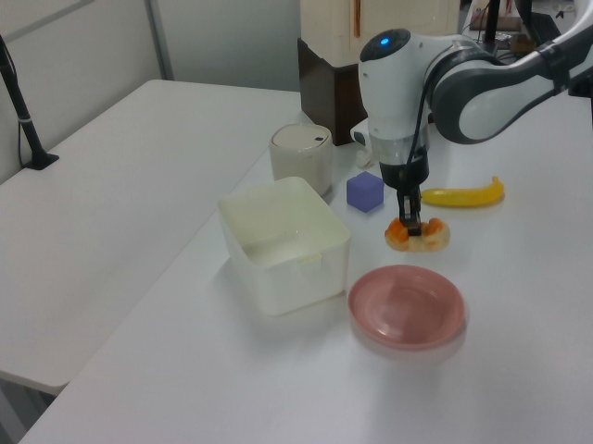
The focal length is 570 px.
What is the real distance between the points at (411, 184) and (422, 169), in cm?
2.7
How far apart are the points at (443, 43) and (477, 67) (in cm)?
7.5
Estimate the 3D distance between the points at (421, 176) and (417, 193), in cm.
4.4
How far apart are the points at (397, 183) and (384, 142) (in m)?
0.082
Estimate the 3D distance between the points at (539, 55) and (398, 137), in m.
0.209
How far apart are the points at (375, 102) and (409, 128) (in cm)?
6.4
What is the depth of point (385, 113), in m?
0.780
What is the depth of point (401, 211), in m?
0.935
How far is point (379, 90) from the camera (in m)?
0.759
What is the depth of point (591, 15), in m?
0.680
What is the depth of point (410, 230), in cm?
96.3
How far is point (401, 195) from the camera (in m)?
0.886
